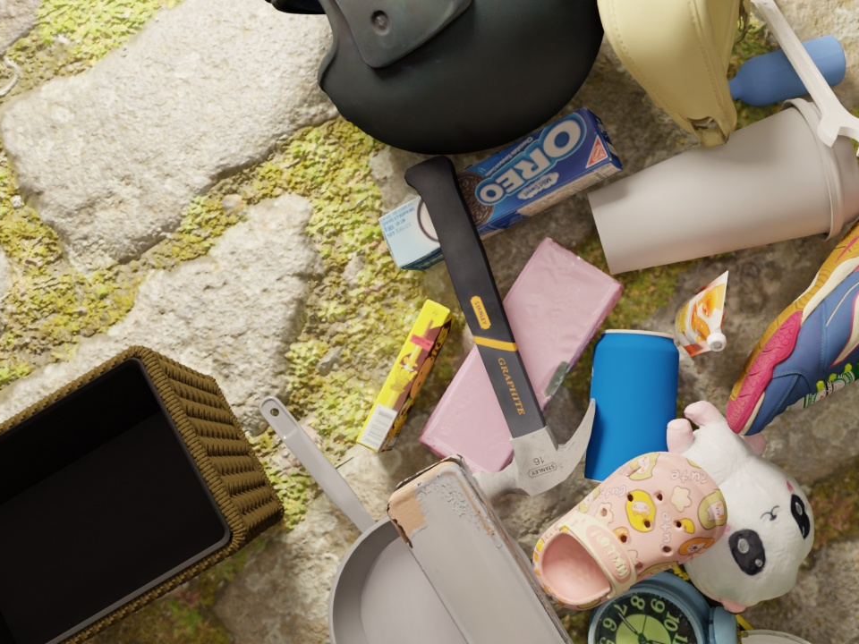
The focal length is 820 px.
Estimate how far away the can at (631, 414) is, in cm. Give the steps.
Edges: (612, 329), (602, 481)
Actual size ≈ 14.0 cm
Size in pixels = √((612 − 602)² + (481 − 329)²) = 152 px
Depth = focal length × actual size / size in pixels = 820 × 14.0 / 152 = 75.5 cm
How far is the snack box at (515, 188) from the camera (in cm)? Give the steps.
Edges: (387, 245), (607, 133)
Actual size ≈ 23.1 cm
Size in pixels = √((607 − 387)² + (245 − 133)²) = 247 px
Depth = focal length × actual size / size in pixels = 820 × 23.1 / 247 = 76.7 cm
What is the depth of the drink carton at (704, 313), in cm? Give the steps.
Edges: (723, 272), (721, 351)
Actual size ≈ 7.1 cm
Size in pixels = √((723 − 721)² + (351 − 272)²) = 79 px
Depth = focal length × actual size / size in pixels = 820 × 7.1 / 79 = 73.7 cm
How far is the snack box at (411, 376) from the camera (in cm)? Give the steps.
Edges: (442, 305), (370, 449)
Actual size ≈ 15.4 cm
Size in pixels = √((442 − 370)² + (449 − 305)²) = 161 px
Depth = focal length × actual size / size in pixels = 820 × 15.4 / 161 = 78.4 cm
